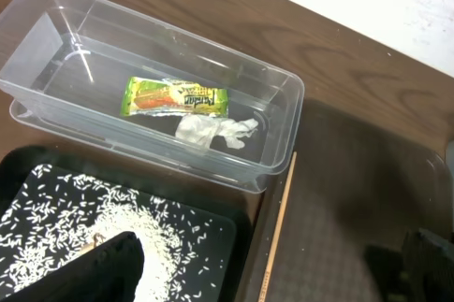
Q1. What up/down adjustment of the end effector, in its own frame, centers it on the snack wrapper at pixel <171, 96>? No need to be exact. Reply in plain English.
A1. You'd move 6 cm down.

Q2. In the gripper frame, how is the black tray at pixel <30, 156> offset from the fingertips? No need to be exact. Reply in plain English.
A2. The gripper should go 28 cm left, 10 cm down and 23 cm forward.

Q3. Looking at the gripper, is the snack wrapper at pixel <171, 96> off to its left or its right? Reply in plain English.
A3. Left!

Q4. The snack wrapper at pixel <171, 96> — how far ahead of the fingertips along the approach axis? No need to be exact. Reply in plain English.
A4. Estimated 32 cm.

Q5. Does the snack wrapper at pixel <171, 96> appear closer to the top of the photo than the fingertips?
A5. Yes.

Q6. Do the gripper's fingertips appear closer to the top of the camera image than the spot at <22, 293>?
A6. Yes.

